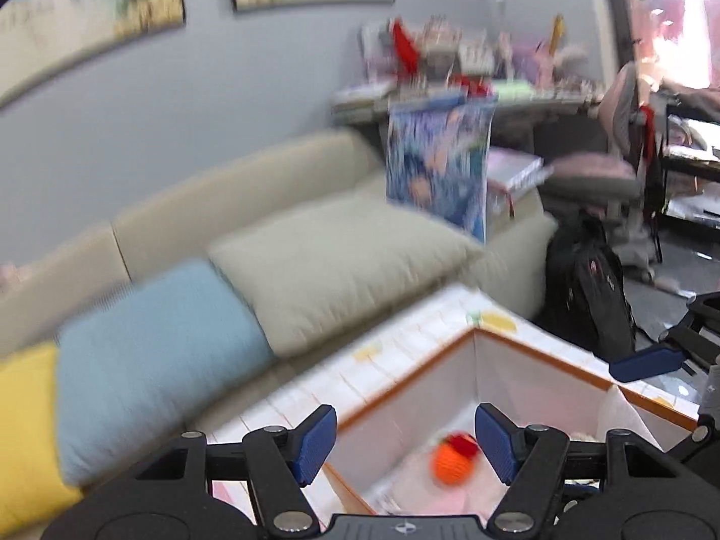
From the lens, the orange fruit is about 33.3cm away.
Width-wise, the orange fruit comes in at 4.2cm.
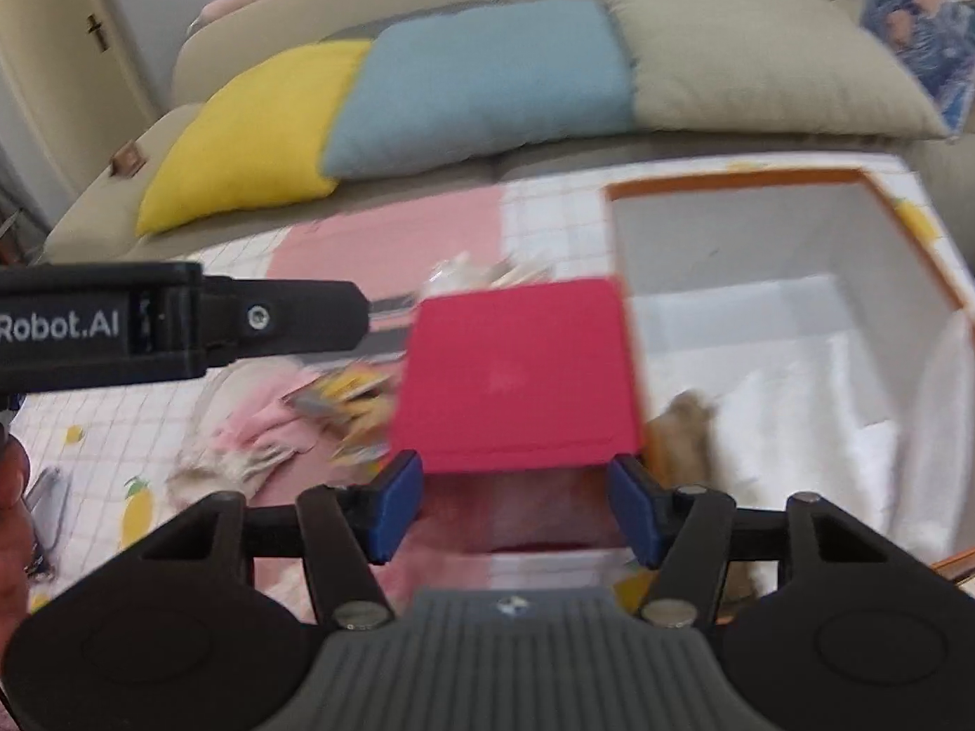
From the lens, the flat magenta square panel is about 26.2cm away.
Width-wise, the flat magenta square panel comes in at 12.0cm.
